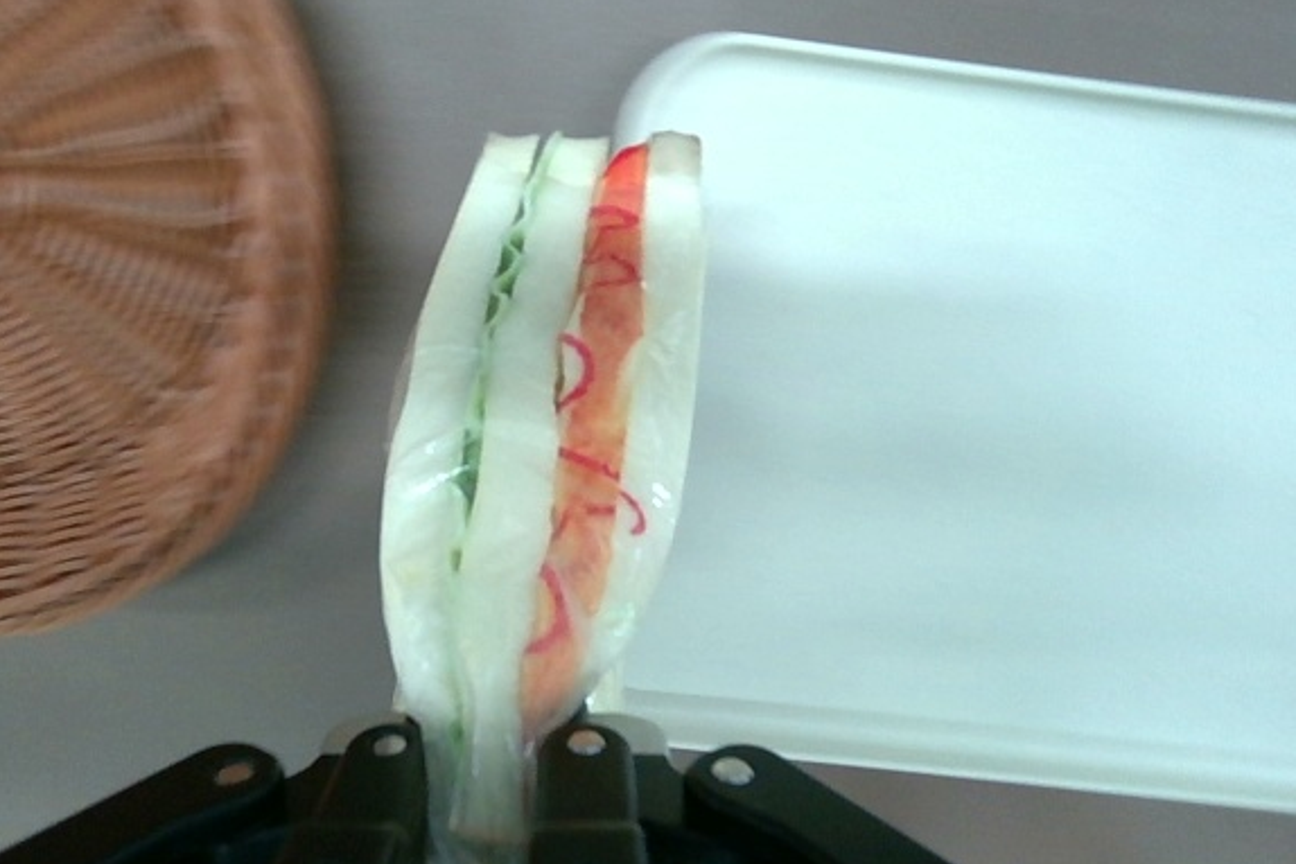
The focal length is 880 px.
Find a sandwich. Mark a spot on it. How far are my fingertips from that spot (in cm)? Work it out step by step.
Where the fingertips would meet: pixel (514, 675), depth ≈ 16.3 cm
Sandwich: pixel (547, 456), depth ≈ 13.6 cm
Ahead = object depth − fingertip depth = 13.6 − 16.3 = -2.7 cm
Right of the fingertips ≈ 0.7 cm
Down from the fingertips ≈ -4.3 cm
Total distance = √(ahead² + right² + down²) = √((-2.7)² + 0.7² + (-4.3)²) = 5.1 cm
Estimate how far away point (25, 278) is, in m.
0.291
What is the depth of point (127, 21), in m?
0.264
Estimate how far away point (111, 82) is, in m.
0.270
